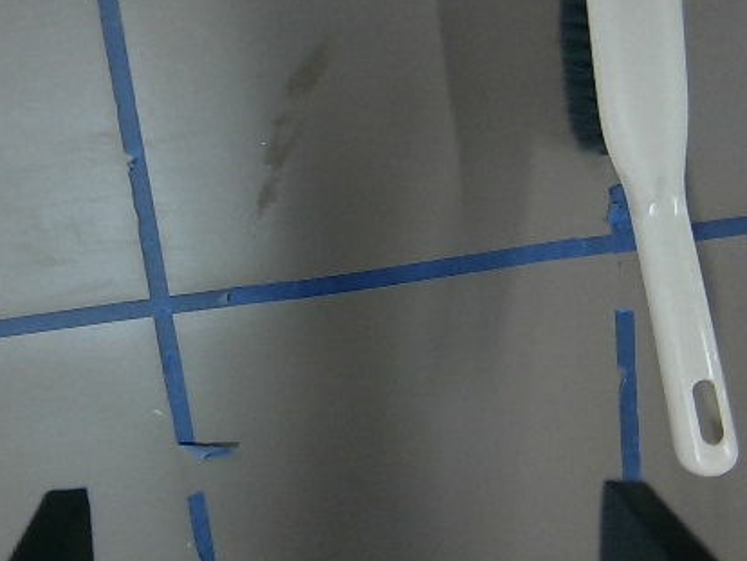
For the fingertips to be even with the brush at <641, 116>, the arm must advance two hundred seven millimetres.
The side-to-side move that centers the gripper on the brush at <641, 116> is one hundred forty-two millimetres right.
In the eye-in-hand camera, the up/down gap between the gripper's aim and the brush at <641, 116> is seventy-four millimetres up.
